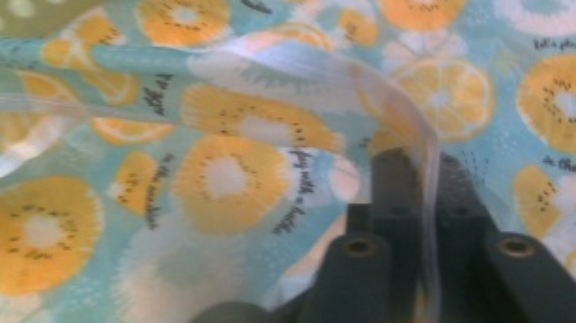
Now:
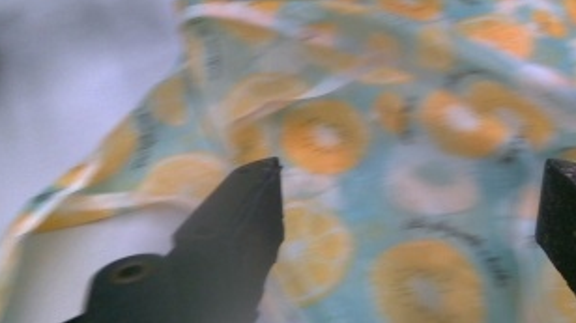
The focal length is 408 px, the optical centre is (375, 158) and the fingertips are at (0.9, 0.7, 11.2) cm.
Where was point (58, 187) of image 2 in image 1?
out of view
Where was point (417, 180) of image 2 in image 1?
[158, 282]
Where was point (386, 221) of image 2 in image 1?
out of view
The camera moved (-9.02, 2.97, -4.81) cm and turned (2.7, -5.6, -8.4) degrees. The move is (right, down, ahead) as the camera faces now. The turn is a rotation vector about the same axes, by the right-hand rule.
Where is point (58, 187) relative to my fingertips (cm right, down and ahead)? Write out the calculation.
Same point in image 1: out of view, so can't triangulate
Depth ≈ 20.0 cm
Right of the camera ≈ -15.7 cm
Down from the camera ≈ 1.5 cm
Offset = (right, down, depth) − fingertips = (-15.7, 1.5, 20.0) − (0.9, 0.7, 11.2) = (-16.6, 0.8, 8.8) cm
Is that point where the fingertips would close? no
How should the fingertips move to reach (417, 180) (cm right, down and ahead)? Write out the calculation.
Same point in image 1: (158, 282)
Lens distortion: small
Without the rotation = (158, 282) rotated by (-2.7, 5.6, 8.4) degrees = (188, 268)
Shift in x = 188 − 417 = -229 px
Pixels from centre = 188 − 375 = -187 px
Depth = (focal length × move right − pixels from centre × move ahead) ÷ shift = (408 × (-9.02) − (-187) × (-4.81)) ÷ (-229) = (-3680.16 − 899.47) ÷ (-229) = -4579.63 ÷ (-229) = 20.0 cm
Right of the camera = (x − centre x) × depth ÷ focal length = (417 − 375) × 20.0 ÷ 408 = 2.1 cm
Down from the camera = (y − centre y) × depth ÷ focal length = (180 − 158) × 20.0 ÷ 408 = 1.1 cm
Offset = (right, down, depth) − fingertips = (2.1, 1.1, 20.0) − (0.9, 0.7, 11.2) = (1.2, 0.4, 8.8) cm
Is that point where the fingertips would close? no
